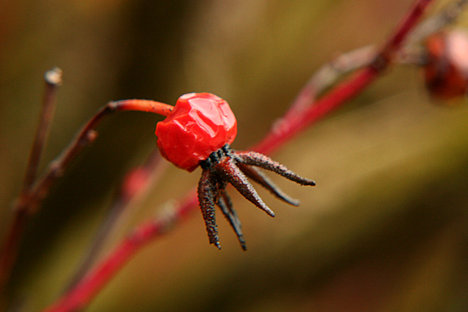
* **the thin branch near (x=120, y=211) camera depth (centimetres):** 10
* **viewer distance to the rosehip fruit near (x=196, y=129) (centimetres):** 7
